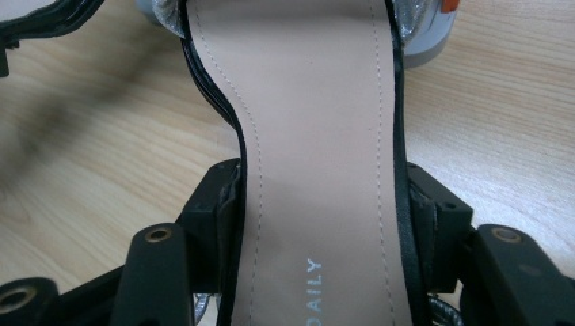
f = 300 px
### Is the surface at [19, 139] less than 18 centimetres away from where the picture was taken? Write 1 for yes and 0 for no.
0

